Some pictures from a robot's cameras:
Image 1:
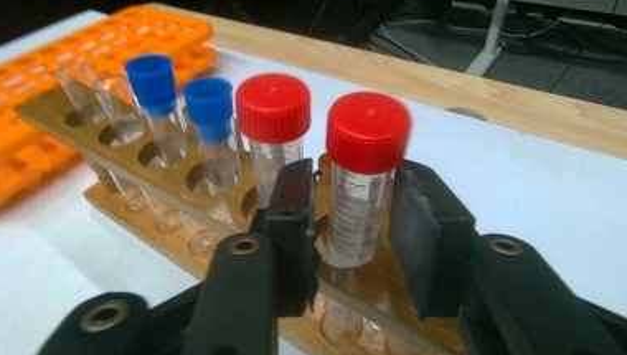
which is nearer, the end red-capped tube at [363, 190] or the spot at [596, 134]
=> the end red-capped tube at [363, 190]
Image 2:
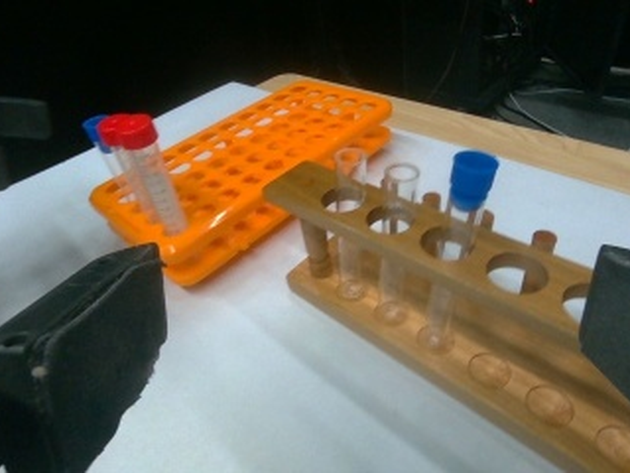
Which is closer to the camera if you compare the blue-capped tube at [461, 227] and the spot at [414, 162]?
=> the blue-capped tube at [461, 227]
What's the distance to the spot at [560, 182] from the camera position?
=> 13.1 in
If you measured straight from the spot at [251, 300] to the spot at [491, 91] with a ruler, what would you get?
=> 65.3 in
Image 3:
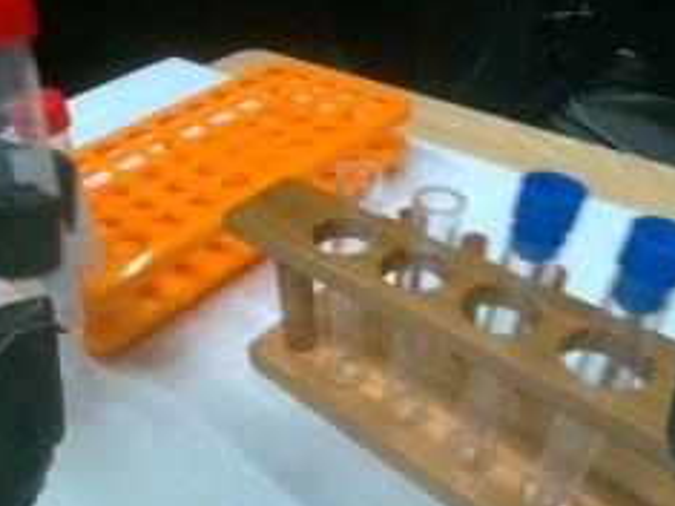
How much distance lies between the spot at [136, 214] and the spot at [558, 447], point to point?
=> 8.6 in
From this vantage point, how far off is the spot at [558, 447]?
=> 7.4 in
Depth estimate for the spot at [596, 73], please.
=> 77.8 in
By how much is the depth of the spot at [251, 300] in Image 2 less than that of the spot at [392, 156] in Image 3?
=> 4.0 in
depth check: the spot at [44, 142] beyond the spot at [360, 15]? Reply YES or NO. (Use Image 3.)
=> NO
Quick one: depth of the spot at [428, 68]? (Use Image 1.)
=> 15.0 in
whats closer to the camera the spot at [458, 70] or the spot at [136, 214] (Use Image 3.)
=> the spot at [136, 214]
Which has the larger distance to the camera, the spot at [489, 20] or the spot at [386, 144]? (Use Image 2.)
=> the spot at [489, 20]
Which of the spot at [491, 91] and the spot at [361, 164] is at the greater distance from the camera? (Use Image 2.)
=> the spot at [491, 91]
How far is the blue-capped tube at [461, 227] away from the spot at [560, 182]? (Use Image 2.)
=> 8.5 in
